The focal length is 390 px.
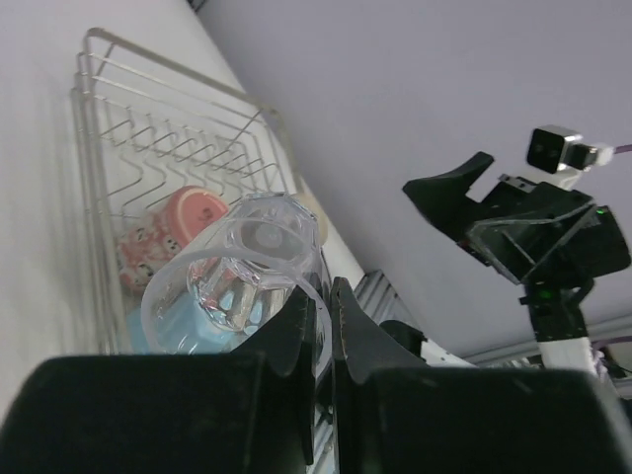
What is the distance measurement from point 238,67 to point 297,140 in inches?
8.21

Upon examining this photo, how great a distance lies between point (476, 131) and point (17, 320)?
0.74 metres

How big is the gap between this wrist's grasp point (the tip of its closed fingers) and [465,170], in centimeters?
32.6

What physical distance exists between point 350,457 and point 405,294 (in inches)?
35.61

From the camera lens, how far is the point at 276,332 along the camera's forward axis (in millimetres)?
91

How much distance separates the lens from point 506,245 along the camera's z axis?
0.33m

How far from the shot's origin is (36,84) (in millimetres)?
464

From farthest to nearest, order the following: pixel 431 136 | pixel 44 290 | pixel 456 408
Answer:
1. pixel 431 136
2. pixel 44 290
3. pixel 456 408

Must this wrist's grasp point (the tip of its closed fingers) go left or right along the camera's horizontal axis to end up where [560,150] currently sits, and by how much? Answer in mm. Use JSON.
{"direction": "right", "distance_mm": 237}

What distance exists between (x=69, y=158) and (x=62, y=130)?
0.127ft

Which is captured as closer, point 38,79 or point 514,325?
point 38,79

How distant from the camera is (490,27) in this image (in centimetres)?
65.0

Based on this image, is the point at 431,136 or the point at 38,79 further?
the point at 431,136

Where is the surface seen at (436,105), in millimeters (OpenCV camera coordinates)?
(221, -253, 733)

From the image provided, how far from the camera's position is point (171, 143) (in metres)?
0.59

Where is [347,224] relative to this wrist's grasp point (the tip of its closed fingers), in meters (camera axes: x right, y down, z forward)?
(0.060, -0.050, 0.765)

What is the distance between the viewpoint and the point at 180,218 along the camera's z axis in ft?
1.19

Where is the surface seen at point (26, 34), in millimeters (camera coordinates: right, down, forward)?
(-373, -257, 483)

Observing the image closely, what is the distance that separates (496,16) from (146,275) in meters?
0.67

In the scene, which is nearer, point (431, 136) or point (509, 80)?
point (509, 80)

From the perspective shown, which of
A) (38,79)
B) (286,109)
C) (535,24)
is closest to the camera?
(38,79)

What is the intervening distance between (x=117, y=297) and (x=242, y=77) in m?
0.62

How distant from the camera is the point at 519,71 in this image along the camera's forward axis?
65.9 centimetres

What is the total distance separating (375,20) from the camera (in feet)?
2.34

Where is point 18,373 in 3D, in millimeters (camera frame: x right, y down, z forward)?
(-270, 121, 340)

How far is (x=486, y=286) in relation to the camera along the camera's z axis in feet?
2.77

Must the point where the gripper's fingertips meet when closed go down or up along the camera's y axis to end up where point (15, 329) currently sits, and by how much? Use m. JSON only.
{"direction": "down", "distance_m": 0.065}
